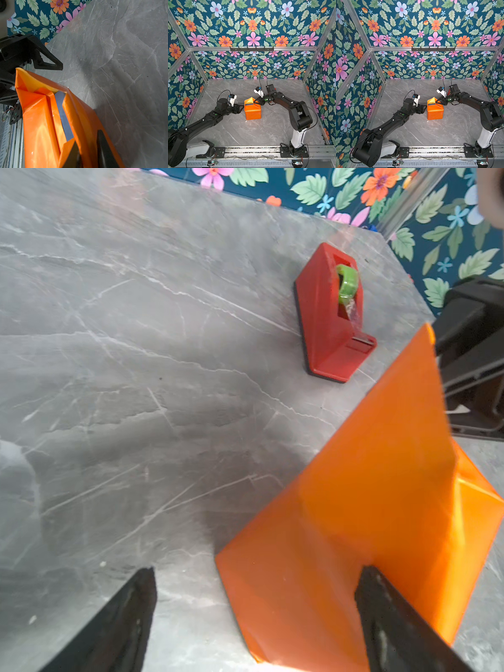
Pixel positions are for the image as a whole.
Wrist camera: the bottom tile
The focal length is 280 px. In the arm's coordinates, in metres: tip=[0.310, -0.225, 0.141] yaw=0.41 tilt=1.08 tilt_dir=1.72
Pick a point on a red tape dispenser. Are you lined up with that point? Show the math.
Red tape dispenser: pixel (331, 312)
Spot straight below the gripper: (174, 598)
Error right in the image ≈ 0.127 m
Error up in the image ≈ 0.270 m
Image right, in the arm's axes = (cos(yaw), sin(yaw)) = (cos(0.41), sin(0.41)) = (0.917, 0.399)
Image up, in the arm's axes = (-sin(yaw), cos(yaw)) = (-0.399, 0.917)
Move = error right · image right + error up · image up = 0.127 · (0.917, 0.399) + 0.270 · (-0.399, 0.917) = (0.009, 0.298) m
New position = tip + move = (0.310, -0.225) + (0.009, 0.298) = (0.319, 0.073) m
Distance to move = √(0.009² + 0.298²) = 0.298 m
Lined up (within 0.02 m)? 0.298 ≥ 0.02, so no
